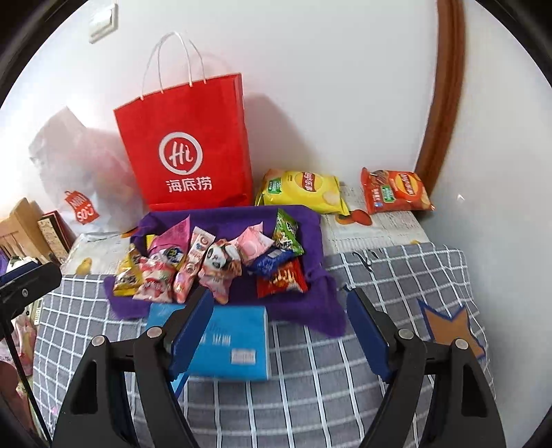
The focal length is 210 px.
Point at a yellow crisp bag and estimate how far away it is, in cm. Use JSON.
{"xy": [317, 192], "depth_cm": 42.8}
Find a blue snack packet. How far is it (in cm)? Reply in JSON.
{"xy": [265, 265], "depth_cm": 29.8}
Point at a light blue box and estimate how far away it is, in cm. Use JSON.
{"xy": [233, 349], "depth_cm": 19.9}
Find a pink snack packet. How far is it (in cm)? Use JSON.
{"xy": [202, 238], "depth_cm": 33.1}
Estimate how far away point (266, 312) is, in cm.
24.0
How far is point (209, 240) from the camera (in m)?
0.340
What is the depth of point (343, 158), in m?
0.482
